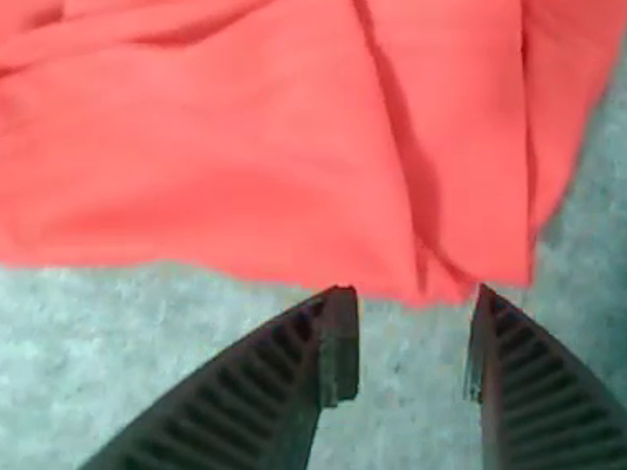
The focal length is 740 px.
Input: Which is the far one, pixel (x=210, y=40) or pixel (x=161, y=315)?
a) pixel (x=210, y=40)
b) pixel (x=161, y=315)
Output: b
Input: Which is the far one, pixel (x=412, y=204) or pixel (x=500, y=331)?
a) pixel (x=412, y=204)
b) pixel (x=500, y=331)
Output: a
Input: Quick one: depth of pixel (x=477, y=141)?
a) 18.8 cm
b) 33.4 cm
Output: a
Input: Compute the depth of pixel (x=131, y=38) in camera coordinates.
a) 19.2 cm
b) 34.1 cm
Output: a
Input: Can you tell if pixel (x=614, y=305) is more than 30 cm away from the camera?
a) Yes
b) No
Output: b
Input: Say how far pixel (x=614, y=305) is from pixel (x=412, y=204).
a) 7.0 cm
b) 3.7 cm
c) 24.4 cm
d) 13.1 cm
Output: a
